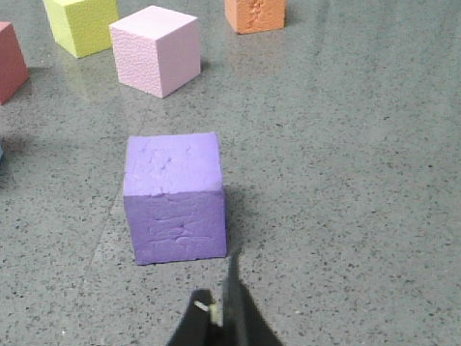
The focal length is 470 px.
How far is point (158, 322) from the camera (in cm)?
27.3
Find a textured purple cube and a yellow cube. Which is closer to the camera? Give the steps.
Textured purple cube: at (173, 187), depth ≈ 27.2 cm
Yellow cube: at (81, 9), depth ≈ 51.5 cm
Compare the depths: 27.2 < 51.5
Closer to the camera: textured purple cube
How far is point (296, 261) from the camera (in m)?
0.302
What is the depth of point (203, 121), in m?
0.431
